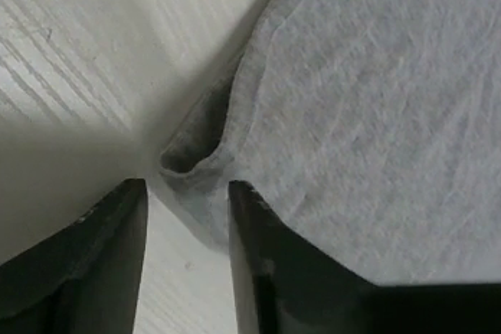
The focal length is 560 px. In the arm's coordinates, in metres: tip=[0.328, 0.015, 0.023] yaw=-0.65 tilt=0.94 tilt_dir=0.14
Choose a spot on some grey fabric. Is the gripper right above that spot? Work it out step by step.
Grey fabric: at (418, 111)
Spot straight below the gripper: (154, 181)
Offset right in the image ≈ 0.152 m
Offset up in the image ≈ -0.005 m (measured in the arm's xy plane; from this camera angle, the point appears above the landing spot)
Image right, in the arm's axes = (cos(yaw), sin(yaw)) = (cos(-0.65), sin(-0.65)) = (0.796, -0.605)
Image up, in the arm's axes = (-sin(yaw), cos(yaw)) = (0.605, 0.796)
Move = offset right × image right + offset up × image up = 0.152 × (0.796, -0.605) + (-0.005) × (0.605, 0.796) = (0.118, -0.096) m
Goal = tip + move = (0.328, 0.015) + (0.118, -0.096) = (0.446, -0.081) m
Length of the move = √(0.118² + (-0.096)²) = 0.152 m
Lined up (within 0.02 m)? 0.152 ≥ 0.02, so no
